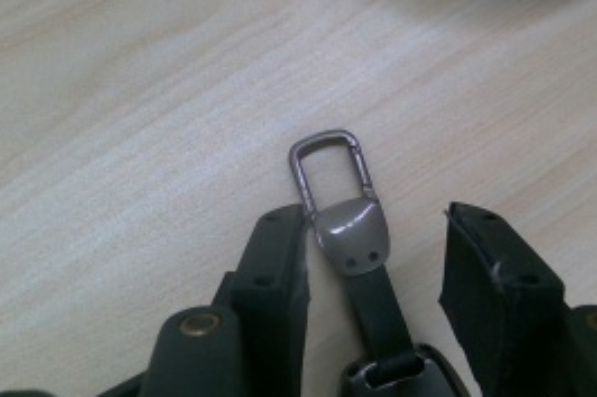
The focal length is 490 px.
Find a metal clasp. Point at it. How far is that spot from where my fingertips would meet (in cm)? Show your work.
Where the fingertips would meet: pixel (374, 241), depth ≈ 11.2 cm
Metal clasp: pixel (351, 229), depth ≈ 13.6 cm
Forward = object depth - fingertip depth = 13.6 - 11.2 = 2.4 cm
Right of the fingertips ≈ -0.4 cm
Down from the fingertips ≈ -0.2 cm
Straight-line distance = √(forward² + right² + down²) = √(2.4² + (-0.4)² + (-0.2)²) = 2.4 cm
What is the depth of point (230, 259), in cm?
14.1
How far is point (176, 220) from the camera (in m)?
0.140
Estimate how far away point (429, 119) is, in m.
0.150
